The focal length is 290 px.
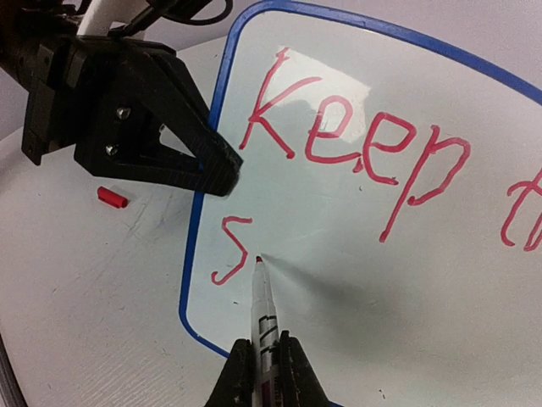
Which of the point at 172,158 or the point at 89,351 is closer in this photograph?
the point at 172,158

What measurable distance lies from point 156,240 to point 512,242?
0.900 feet

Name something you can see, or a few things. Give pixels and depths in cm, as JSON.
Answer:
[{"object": "marker", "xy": [263, 318], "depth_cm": 9.9}, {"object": "whiteboard", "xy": [364, 255], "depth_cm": 12.2}]

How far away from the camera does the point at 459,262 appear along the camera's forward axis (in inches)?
4.13

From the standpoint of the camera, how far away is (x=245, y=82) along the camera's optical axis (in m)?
0.121

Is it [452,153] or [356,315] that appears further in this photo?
[356,315]

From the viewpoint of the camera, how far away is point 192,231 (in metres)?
0.158

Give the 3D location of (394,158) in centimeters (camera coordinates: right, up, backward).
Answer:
(5.1, 1.8, -10.6)

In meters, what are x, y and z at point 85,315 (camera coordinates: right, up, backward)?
(-0.160, -0.098, -0.214)

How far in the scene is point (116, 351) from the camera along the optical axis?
0.198 m

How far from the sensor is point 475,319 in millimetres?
107

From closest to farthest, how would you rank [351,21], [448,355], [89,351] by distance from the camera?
[351,21] < [448,355] < [89,351]

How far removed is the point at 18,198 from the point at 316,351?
399 millimetres

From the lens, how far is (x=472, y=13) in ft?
1.096

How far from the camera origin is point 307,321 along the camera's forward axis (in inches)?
5.68

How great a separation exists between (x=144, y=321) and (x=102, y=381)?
0.211ft

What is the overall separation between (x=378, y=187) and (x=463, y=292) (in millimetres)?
64

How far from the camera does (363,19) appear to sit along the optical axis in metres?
0.093
